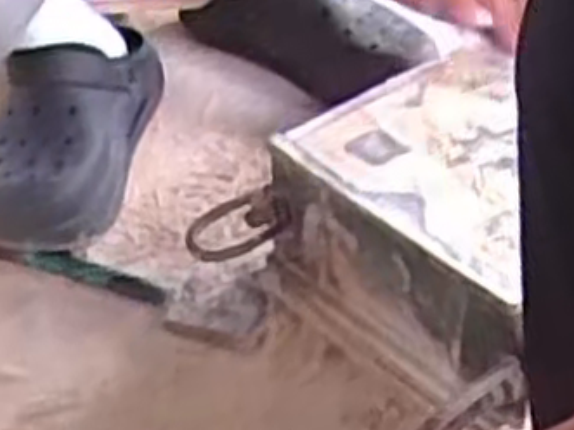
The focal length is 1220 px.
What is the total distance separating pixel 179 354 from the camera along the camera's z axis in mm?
860

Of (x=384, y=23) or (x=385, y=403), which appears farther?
(x=384, y=23)

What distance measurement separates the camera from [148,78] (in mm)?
1050

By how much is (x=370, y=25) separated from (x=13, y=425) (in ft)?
1.604

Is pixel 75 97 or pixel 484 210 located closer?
pixel 484 210

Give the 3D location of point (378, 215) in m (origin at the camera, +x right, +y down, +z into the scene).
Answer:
(0.059, 0.001, 0.787)

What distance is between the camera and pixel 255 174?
3.415ft

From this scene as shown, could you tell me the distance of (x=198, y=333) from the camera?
2.859 feet

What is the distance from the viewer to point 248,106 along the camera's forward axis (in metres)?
1.095

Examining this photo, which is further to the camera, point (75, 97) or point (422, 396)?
point (75, 97)

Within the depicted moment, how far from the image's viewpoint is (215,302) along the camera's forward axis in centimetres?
89.0

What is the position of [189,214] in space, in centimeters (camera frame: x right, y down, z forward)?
(-8.0, 0.0, 101.0)

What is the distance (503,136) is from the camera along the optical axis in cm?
86.4

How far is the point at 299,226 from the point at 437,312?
13.8 centimetres

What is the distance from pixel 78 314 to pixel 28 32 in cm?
22.0

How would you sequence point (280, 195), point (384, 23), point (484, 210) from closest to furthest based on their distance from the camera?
point (484, 210) → point (280, 195) → point (384, 23)

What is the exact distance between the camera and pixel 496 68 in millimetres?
900

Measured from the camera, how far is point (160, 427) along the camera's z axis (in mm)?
818

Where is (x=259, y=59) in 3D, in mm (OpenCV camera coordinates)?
(-26, -141, 1138)

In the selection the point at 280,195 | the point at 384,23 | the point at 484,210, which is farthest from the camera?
the point at 384,23

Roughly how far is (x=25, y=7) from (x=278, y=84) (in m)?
0.267

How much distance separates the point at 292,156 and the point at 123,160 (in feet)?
0.693

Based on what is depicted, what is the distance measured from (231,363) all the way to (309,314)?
6.8 cm
